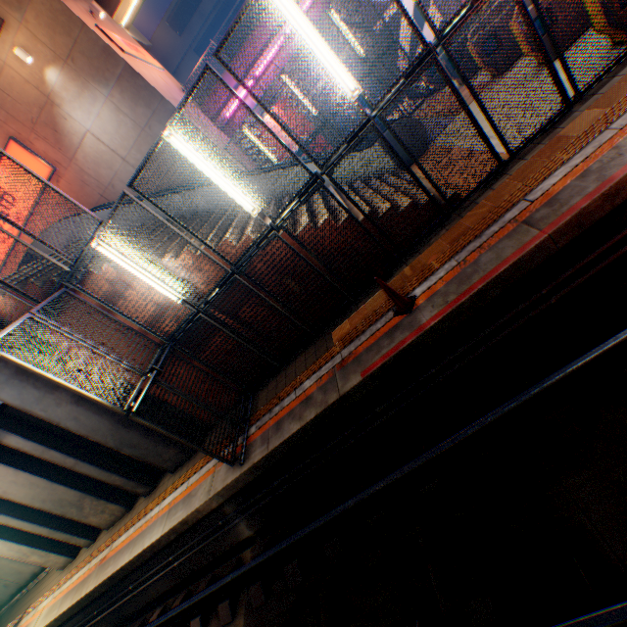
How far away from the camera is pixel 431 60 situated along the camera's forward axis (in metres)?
5.03

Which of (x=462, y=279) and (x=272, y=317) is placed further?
(x=272, y=317)

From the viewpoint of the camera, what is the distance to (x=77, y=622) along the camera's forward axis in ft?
31.8

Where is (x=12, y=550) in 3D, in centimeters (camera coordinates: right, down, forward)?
(-1044, 820, 1086)

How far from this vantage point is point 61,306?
702cm

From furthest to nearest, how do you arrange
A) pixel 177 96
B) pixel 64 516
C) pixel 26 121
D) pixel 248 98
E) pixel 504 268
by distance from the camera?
pixel 248 98
pixel 177 96
pixel 26 121
pixel 64 516
pixel 504 268

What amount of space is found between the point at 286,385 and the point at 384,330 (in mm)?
2833

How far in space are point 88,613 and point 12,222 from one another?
11386 mm

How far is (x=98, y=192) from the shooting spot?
44.4 feet

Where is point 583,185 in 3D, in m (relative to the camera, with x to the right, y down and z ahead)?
(3.79, -1.79, 4.40)

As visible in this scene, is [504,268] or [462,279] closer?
[504,268]

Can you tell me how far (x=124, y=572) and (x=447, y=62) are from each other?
1788 cm

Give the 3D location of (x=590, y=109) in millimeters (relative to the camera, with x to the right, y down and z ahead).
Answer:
(4600, -3395, 5211)

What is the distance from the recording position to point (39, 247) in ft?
33.6

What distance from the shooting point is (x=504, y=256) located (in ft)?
15.5

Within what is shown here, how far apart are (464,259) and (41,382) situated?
9510mm

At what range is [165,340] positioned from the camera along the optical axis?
7340 mm

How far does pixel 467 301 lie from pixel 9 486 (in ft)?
43.1

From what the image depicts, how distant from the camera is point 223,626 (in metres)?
6.10

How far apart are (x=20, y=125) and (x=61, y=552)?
16.0 metres

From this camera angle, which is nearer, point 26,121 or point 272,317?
point 272,317

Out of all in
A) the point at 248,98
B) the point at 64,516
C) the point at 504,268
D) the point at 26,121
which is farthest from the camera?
the point at 248,98

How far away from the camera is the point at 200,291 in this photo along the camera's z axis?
7.07 metres
